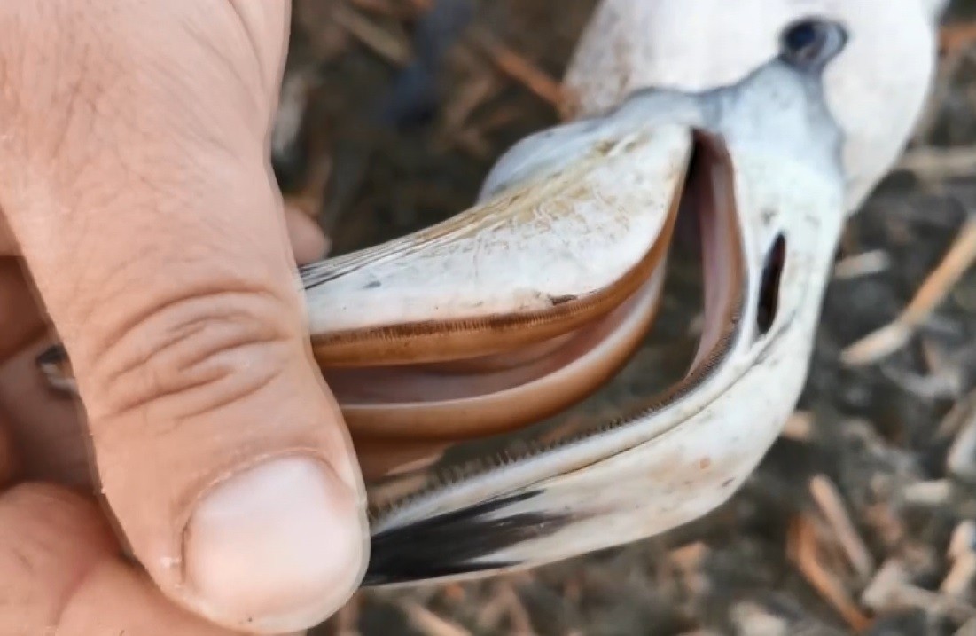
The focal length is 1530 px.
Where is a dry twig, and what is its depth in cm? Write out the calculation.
Location: (841, 524)
Opposite edges: (815, 475), (870, 576)
Span in the image = sqrt((870 - 815)^2 + (576 - 475)^2) = 115 px
True span ≈ 2.0 cm
Depth = focal length * true span / span in the image = 1530 * 2.0 / 115 = 26.6 cm
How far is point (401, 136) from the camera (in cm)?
30.3
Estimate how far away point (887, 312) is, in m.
0.29
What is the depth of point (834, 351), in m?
0.28
